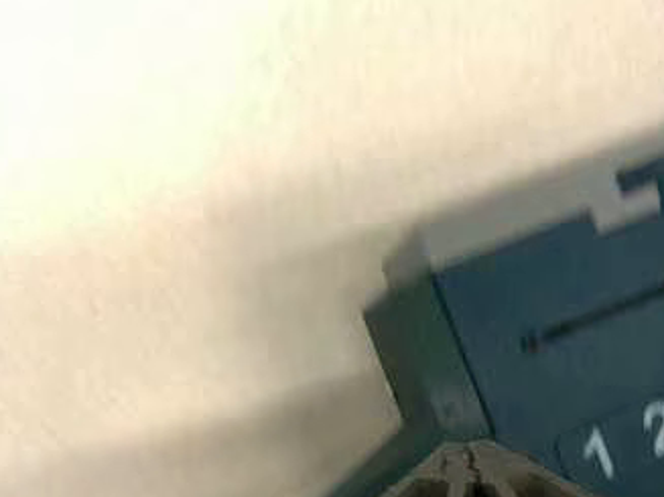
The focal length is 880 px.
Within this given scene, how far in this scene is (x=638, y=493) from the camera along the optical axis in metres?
0.175

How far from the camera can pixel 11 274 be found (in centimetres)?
25.0

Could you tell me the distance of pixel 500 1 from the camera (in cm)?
26.9

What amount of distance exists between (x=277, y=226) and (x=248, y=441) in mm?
62

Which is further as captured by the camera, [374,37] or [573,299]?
[374,37]

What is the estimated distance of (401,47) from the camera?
265mm

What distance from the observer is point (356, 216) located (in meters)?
0.257

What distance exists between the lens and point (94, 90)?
0.846 feet

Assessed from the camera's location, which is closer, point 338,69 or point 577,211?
point 577,211

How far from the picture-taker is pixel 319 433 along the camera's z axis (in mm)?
249

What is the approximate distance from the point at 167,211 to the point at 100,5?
0.202ft

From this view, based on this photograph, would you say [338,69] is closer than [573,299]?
No

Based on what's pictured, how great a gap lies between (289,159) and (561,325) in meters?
0.107

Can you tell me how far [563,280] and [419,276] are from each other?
30 millimetres

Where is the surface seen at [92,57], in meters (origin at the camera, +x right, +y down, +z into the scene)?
(-0.066, -0.053, 0.259)

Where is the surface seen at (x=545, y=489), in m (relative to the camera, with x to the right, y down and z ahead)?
(0.028, 0.032, 0.111)

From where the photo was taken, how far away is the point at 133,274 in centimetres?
25.2

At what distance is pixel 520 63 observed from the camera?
26.6 cm

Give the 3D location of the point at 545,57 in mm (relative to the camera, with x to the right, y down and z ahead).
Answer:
(65, -57, 267)

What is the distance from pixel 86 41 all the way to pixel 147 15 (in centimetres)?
1.9
